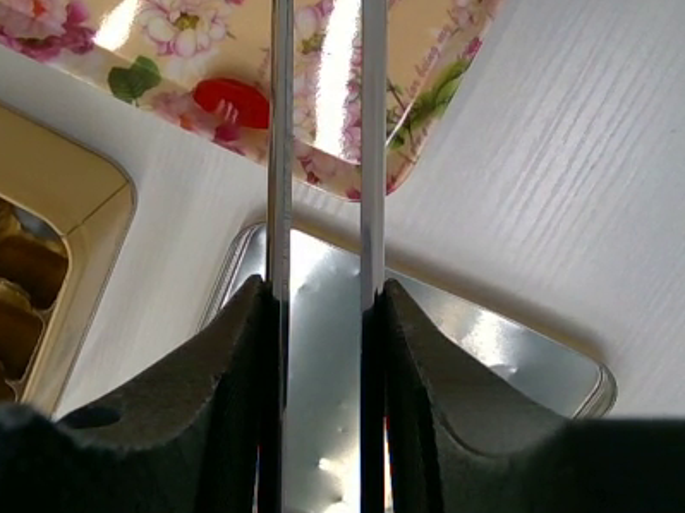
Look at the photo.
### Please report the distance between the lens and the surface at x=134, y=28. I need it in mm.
261mm

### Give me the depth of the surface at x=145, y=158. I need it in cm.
29.1cm

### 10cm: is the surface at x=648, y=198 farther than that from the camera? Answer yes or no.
yes

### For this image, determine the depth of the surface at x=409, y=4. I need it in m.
0.243m

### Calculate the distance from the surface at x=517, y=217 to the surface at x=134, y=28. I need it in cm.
17.4cm

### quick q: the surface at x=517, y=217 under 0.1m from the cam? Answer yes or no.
no

